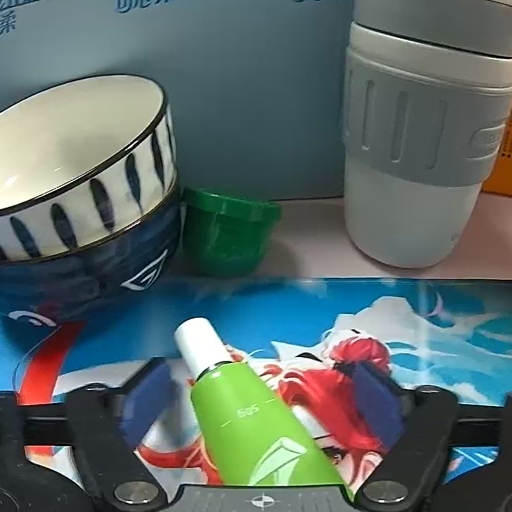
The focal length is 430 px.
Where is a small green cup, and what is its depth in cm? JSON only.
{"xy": [227, 231], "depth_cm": 18.4}
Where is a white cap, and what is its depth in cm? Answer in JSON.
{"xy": [204, 347], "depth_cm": 14.7}
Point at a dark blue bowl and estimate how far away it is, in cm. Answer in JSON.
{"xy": [76, 277], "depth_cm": 14.5}
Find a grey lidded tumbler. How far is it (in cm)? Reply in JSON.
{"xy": [428, 117], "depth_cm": 15.2}
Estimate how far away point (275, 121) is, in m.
0.219
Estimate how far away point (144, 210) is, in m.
0.155
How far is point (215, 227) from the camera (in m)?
0.183
